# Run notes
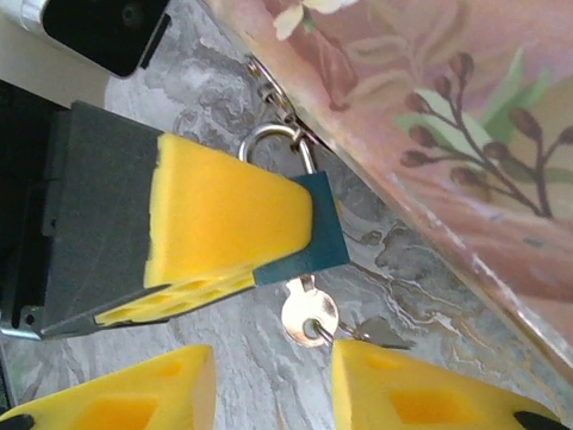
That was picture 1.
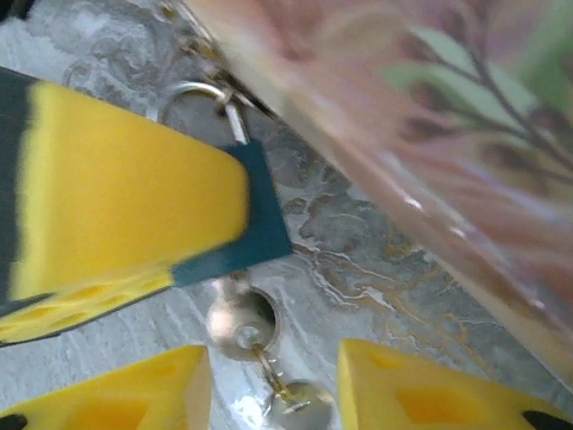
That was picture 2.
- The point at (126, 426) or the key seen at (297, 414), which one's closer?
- The point at (126, 426)
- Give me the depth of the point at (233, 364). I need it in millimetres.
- About 180 millimeters
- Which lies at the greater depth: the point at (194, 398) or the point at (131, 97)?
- The point at (131, 97)
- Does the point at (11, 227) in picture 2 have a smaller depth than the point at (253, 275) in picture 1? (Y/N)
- Y
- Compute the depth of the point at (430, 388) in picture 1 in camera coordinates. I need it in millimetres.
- About 73 millimeters
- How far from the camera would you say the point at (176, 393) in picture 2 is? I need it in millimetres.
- About 72 millimeters
